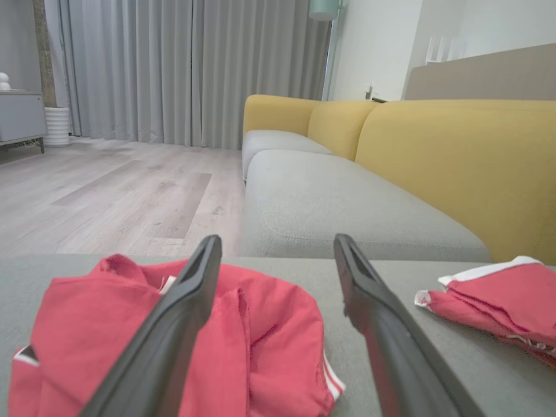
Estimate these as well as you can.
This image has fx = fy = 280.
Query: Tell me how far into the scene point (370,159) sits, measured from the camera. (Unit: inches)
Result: Approximately 56.9 in
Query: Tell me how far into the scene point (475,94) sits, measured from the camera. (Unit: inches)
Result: Approximately 47.8 in
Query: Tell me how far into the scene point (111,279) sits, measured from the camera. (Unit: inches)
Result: Approximately 7.5 in
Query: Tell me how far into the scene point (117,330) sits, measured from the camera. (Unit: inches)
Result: Approximately 6.7 in
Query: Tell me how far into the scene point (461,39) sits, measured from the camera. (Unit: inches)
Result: Approximately 63.7 in
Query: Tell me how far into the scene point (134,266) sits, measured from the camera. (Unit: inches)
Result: Approximately 8.7 in
